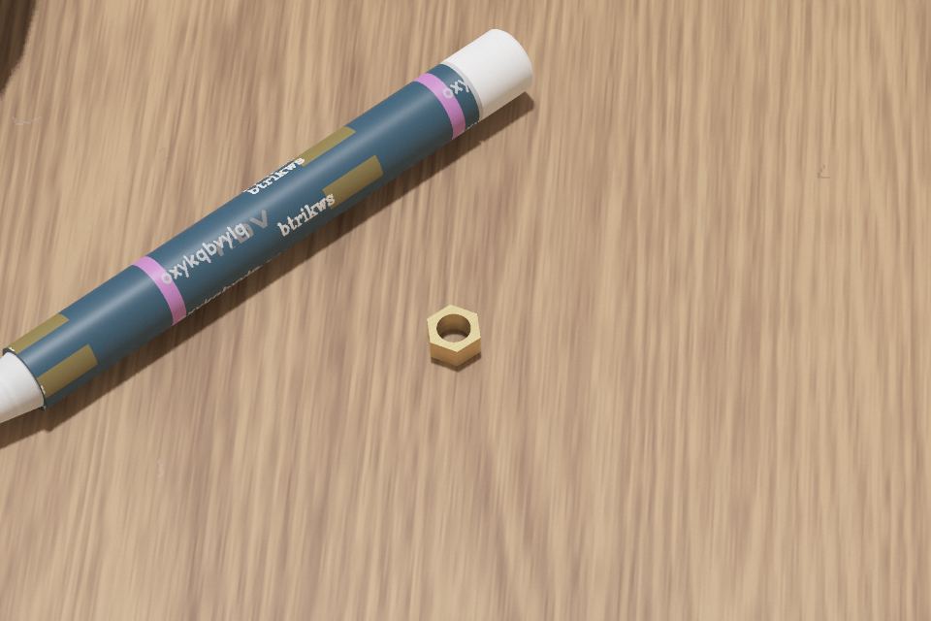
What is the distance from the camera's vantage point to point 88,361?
72.3cm

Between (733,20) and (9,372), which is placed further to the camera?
(733,20)

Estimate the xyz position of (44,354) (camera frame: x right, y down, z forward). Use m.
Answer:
(-0.079, 0.008, 0.720)

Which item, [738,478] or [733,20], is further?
[733,20]

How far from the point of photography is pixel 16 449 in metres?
0.72

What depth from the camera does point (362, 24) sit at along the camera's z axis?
30.83 inches

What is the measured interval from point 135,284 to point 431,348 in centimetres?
5.8

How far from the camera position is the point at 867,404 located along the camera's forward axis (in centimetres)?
73.0

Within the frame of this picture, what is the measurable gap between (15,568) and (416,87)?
126 mm

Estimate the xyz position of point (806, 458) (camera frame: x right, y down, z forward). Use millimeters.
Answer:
(64, 28, 723)

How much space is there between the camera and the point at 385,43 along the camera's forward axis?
780 mm

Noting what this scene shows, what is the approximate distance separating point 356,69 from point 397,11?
0.02m

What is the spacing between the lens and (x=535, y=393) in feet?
2.40

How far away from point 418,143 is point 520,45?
3.0 cm

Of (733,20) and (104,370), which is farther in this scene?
(733,20)

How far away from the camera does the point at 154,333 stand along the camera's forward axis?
0.73 m

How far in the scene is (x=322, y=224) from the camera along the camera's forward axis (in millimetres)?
748
